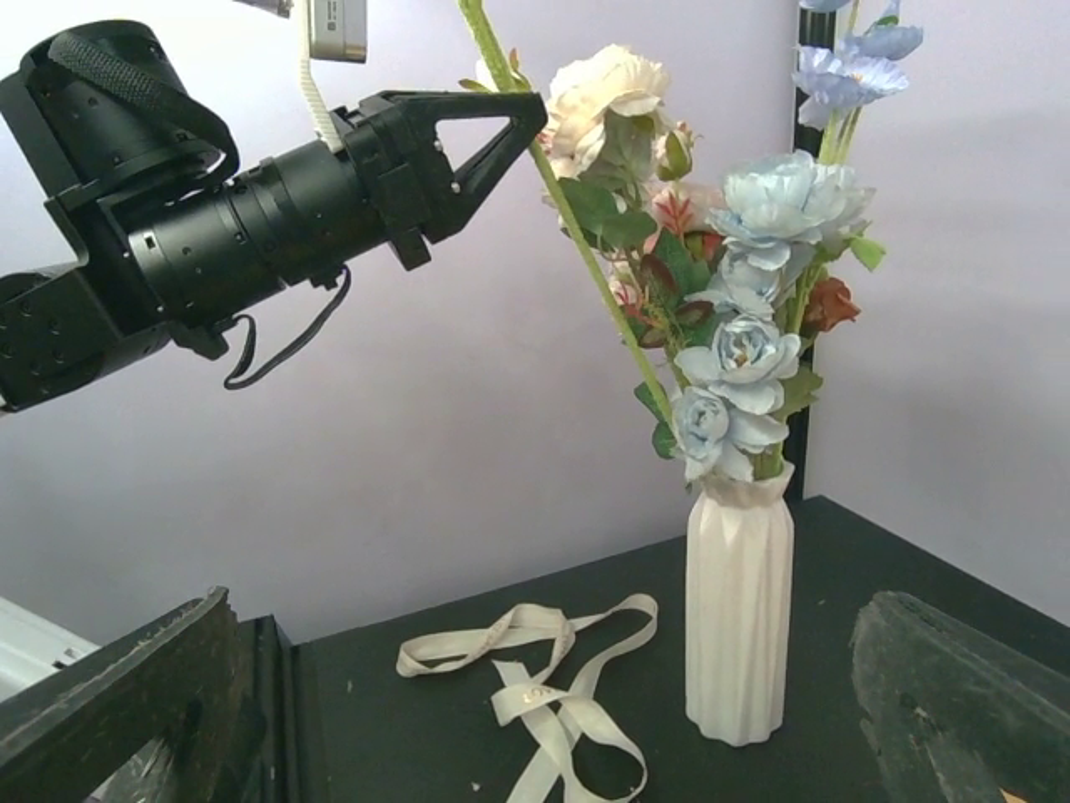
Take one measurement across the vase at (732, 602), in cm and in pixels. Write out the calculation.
Actual size ~ 7.8 cm
Opposite edges: (686, 601), (790, 605)
Size in the image = sqrt((790 - 686)**2 + (605 - 601)**2) = 104 px
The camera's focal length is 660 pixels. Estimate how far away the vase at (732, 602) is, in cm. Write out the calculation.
Depth = focal length * actual size / size in the image = 660 * 7.8 / 104 = 49.5 cm
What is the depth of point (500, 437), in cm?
79.2
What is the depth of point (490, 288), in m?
0.735
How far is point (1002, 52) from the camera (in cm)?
60.3
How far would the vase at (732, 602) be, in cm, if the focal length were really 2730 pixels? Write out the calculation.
Depth = focal length * actual size / size in the image = 2730 * 7.8 / 104 = 204.8 cm
